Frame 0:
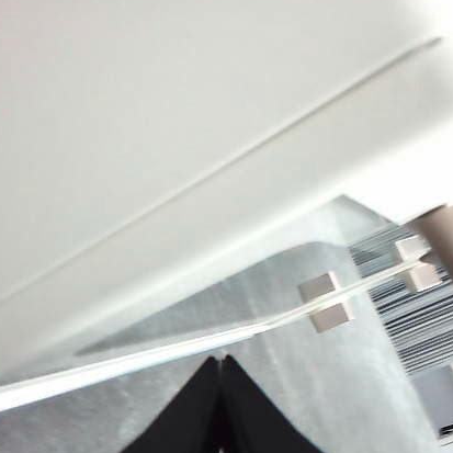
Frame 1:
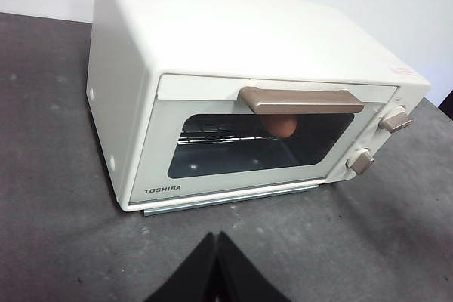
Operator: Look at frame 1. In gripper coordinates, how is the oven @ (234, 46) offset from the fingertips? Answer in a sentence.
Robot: I'd say 0.01 m to the right, 0.06 m up and 0.23 m forward.
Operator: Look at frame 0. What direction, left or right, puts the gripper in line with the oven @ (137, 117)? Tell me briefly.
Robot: Easy: left.
